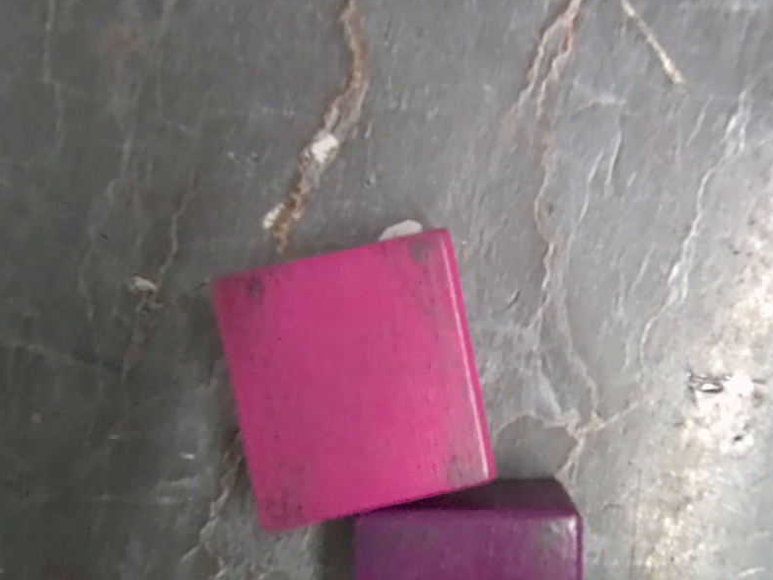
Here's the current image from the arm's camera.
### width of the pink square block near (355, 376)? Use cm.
3.0cm

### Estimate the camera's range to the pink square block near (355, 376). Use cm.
8.1cm

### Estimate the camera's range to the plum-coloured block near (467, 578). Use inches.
3.2in

